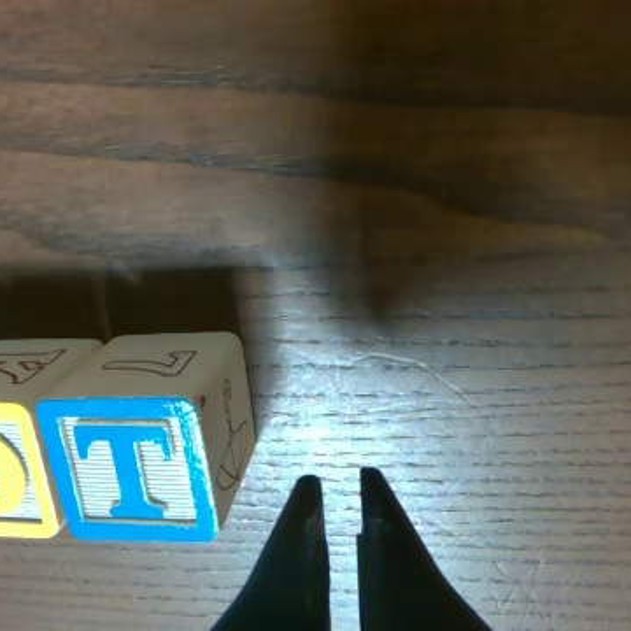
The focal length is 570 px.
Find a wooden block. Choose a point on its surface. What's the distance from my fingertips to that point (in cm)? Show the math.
Where the fingertips would meet: at (322, 522), depth ≈ 9.5 cm
Wooden block: at (148, 428), depth ≈ 9.8 cm
Forward = object depth - fingertip depth = 9.8 - 9.5 = 0.3 cm
Right of the fingertips ≈ -3.0 cm
Down from the fingertips ≈ -1.5 cm
Straight-line distance = sqrt(forward^2 + right^2 + down^2) = sqrt(0.3^2 + (-3.0)^2 + (-1.5)^2) = 3.4 cm
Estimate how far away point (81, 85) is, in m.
0.110
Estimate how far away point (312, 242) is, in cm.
11.5
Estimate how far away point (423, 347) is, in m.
0.119
